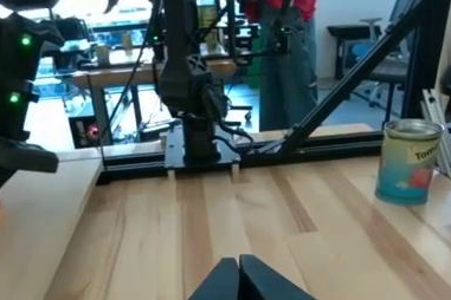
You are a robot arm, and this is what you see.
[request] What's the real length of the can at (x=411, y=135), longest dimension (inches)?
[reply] approximately 4.4 in
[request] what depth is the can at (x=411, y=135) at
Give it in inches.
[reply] approximately 18.5 in
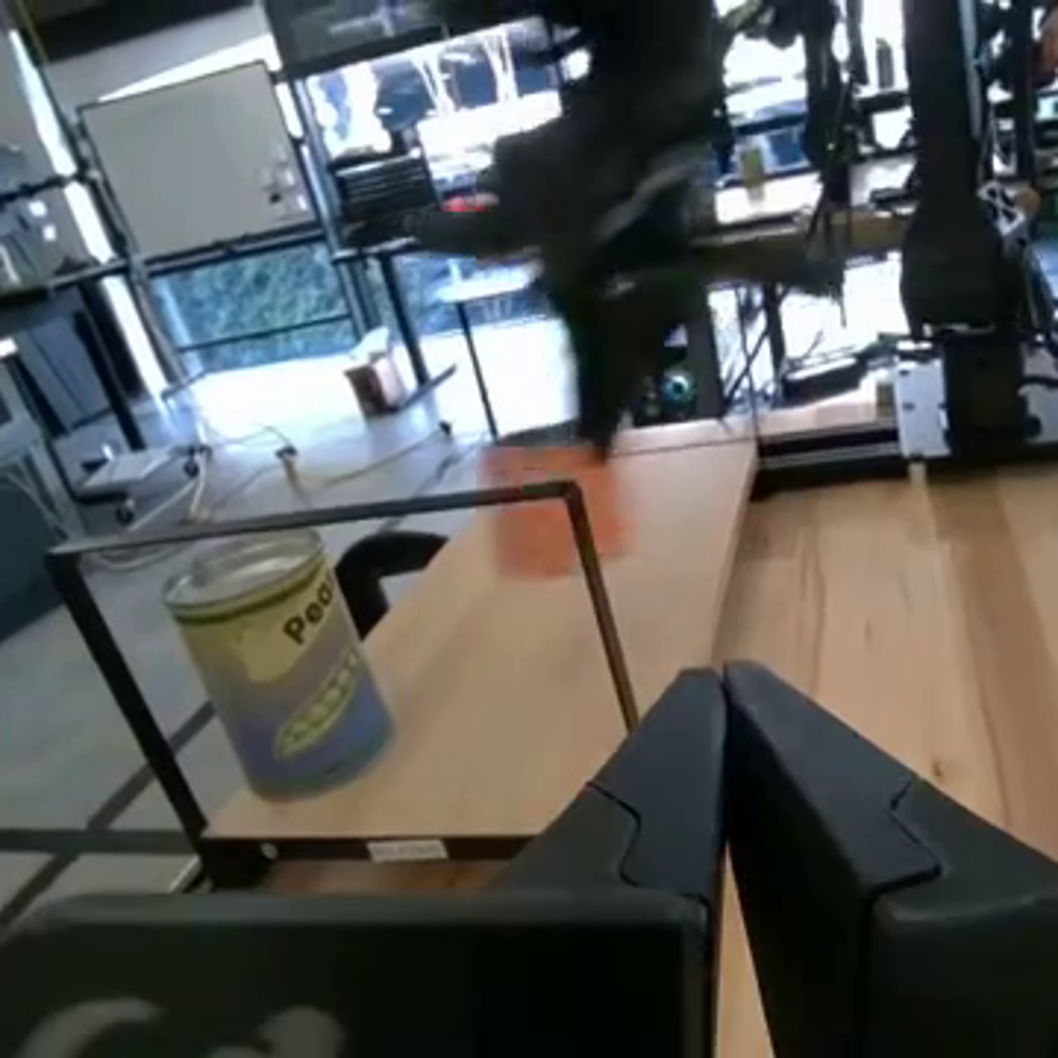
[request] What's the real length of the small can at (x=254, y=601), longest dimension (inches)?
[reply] approximately 4.3 in
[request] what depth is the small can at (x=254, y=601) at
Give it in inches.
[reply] approximately 14.7 in
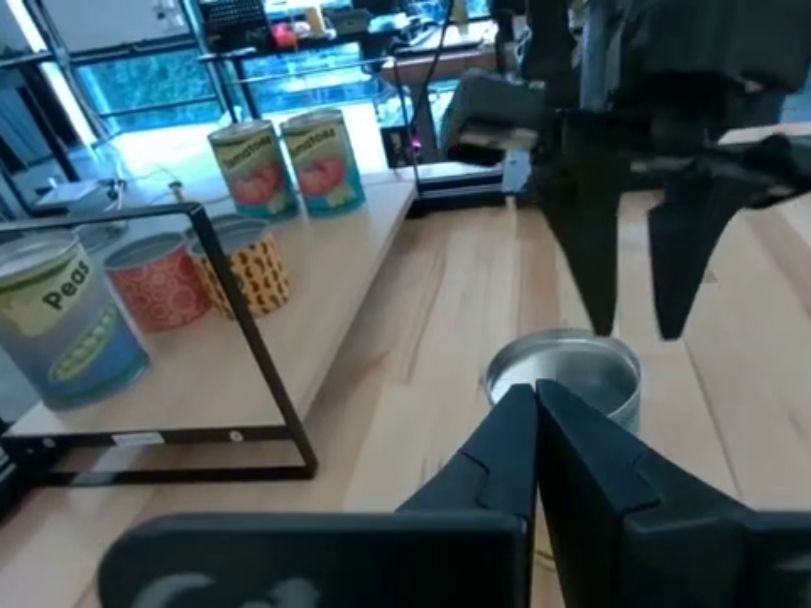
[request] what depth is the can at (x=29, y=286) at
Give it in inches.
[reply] approximately 12.6 in
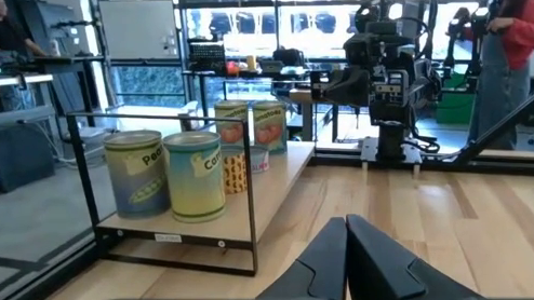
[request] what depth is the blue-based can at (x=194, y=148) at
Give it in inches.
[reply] approximately 15.7 in
